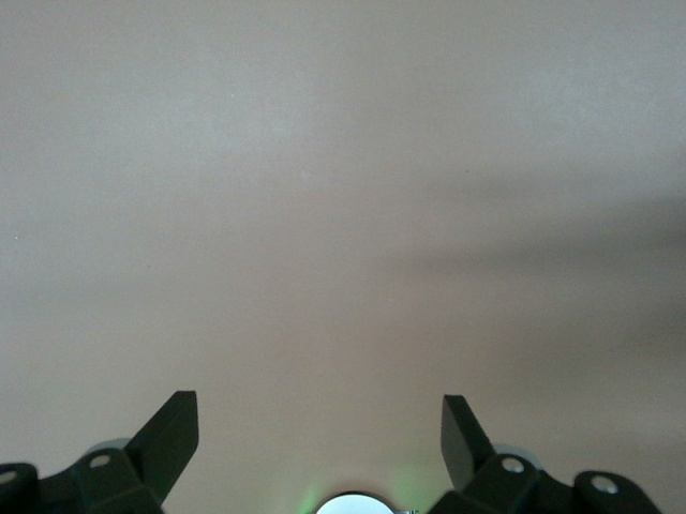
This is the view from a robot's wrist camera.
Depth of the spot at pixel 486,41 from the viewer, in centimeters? 50.5
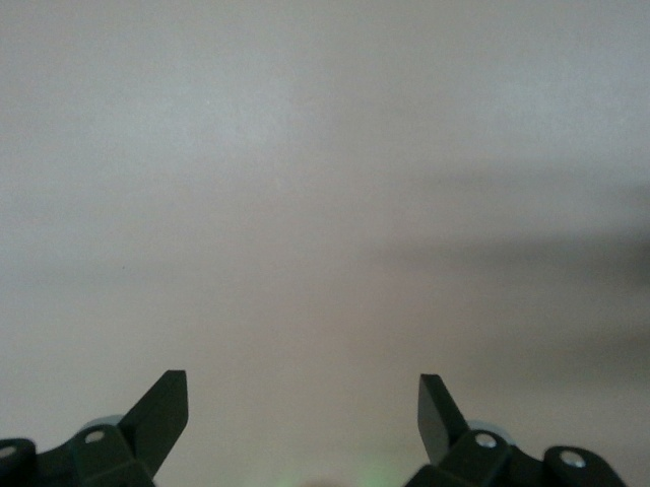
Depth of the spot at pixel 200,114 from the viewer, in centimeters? 51.4
